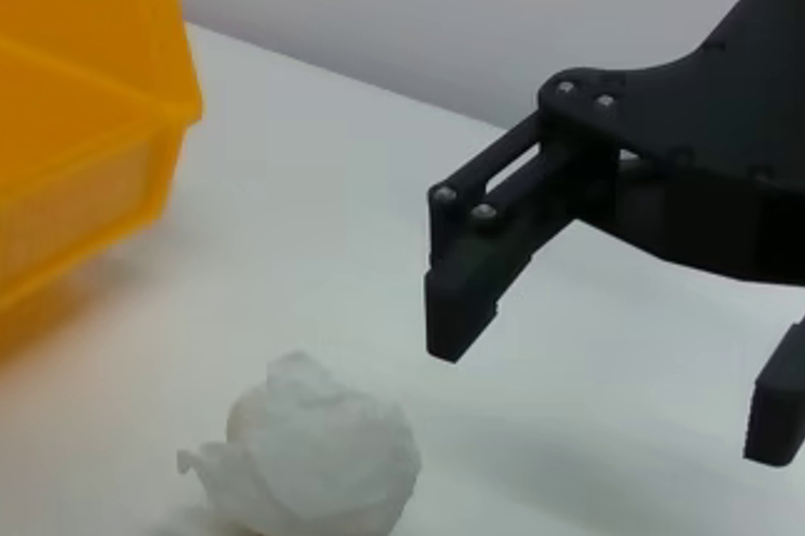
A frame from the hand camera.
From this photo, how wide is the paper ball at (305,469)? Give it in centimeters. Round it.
about 5 cm
